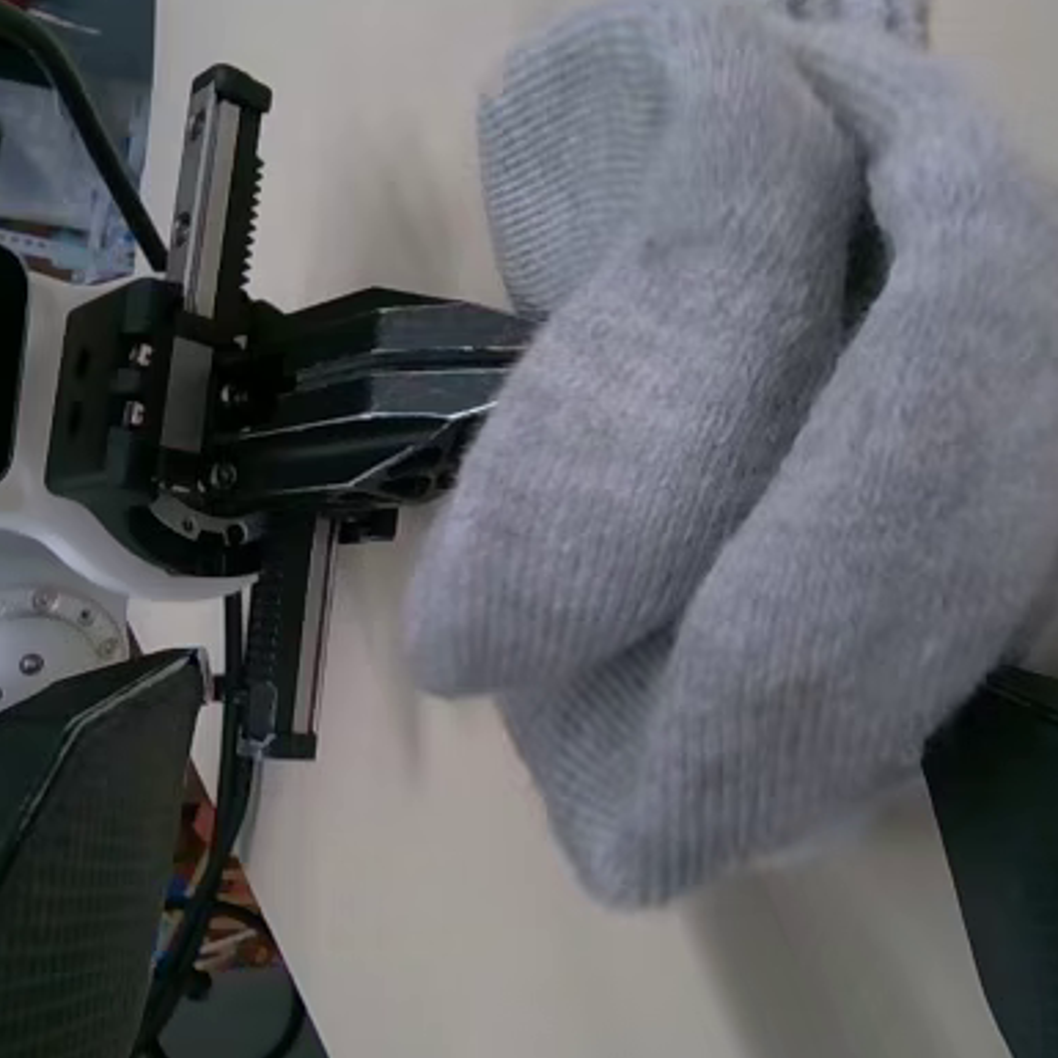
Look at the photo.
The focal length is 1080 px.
What's the grasp width for the socks?

5.9 cm

What distance is the socks from the camera at?

7.7 cm

